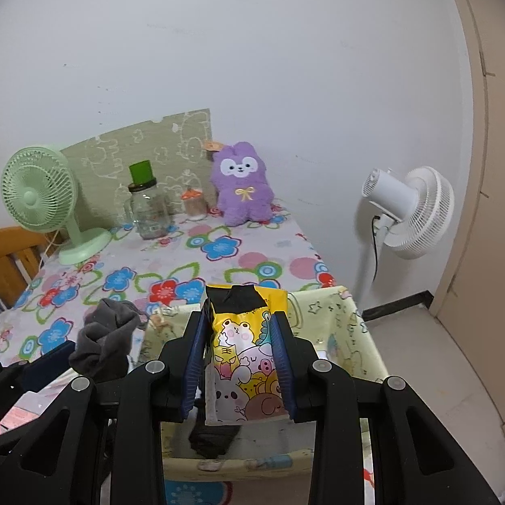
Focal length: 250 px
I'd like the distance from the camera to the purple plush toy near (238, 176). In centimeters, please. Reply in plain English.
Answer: Roughly 56.7 cm.
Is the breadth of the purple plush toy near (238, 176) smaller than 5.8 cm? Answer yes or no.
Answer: no
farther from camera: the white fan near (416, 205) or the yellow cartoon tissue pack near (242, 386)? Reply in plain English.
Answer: The more distant is the white fan.
